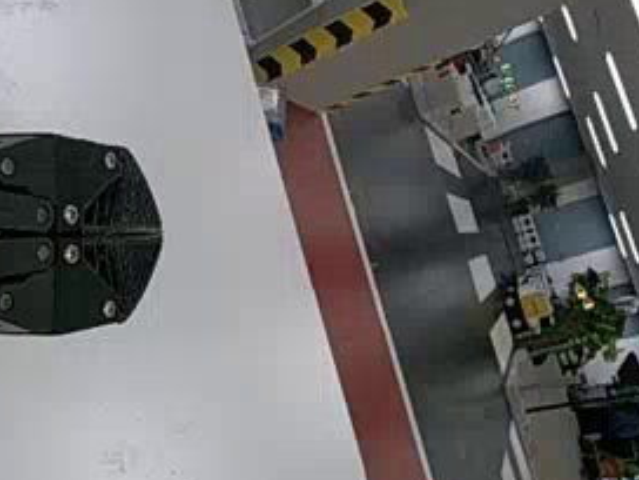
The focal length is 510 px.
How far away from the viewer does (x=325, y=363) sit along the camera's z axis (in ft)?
1.880

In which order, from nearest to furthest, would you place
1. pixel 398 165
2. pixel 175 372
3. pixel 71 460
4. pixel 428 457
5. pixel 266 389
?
pixel 71 460 → pixel 175 372 → pixel 266 389 → pixel 428 457 → pixel 398 165

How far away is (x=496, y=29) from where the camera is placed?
262.8 centimetres

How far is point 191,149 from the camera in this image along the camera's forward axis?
0.475 metres

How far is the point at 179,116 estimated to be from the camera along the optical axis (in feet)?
1.555

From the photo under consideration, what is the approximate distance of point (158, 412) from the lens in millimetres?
348

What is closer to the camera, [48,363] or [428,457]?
[48,363]

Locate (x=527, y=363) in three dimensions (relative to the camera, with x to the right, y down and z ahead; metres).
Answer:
(3.468, 2.057, 8.433)

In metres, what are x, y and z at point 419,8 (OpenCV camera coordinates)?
(0.436, -1.012, 2.193)

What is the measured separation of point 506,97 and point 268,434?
40.171ft

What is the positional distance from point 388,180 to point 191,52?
3.862 metres

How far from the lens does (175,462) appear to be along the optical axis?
1.137 ft

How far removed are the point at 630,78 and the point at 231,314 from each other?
8.268 m

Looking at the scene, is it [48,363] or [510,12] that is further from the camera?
[510,12]

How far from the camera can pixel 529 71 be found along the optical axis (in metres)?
11.205

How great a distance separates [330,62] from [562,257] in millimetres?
11049

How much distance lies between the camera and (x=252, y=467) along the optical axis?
0.413 metres

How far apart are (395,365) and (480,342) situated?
3.005 metres

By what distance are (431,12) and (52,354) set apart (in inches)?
92.37

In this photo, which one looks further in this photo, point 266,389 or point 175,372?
point 266,389

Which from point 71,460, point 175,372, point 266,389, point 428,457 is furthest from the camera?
point 428,457

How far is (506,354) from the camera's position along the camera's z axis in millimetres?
7329

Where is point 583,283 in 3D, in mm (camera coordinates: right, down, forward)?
(4984, 819, 9473)
